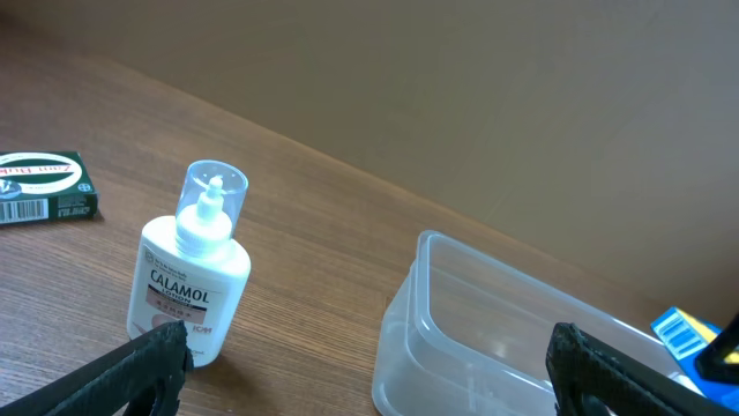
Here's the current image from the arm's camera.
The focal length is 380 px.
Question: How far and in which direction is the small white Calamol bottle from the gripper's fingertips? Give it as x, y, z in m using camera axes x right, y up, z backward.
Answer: [-0.091, 0.004, -0.099]

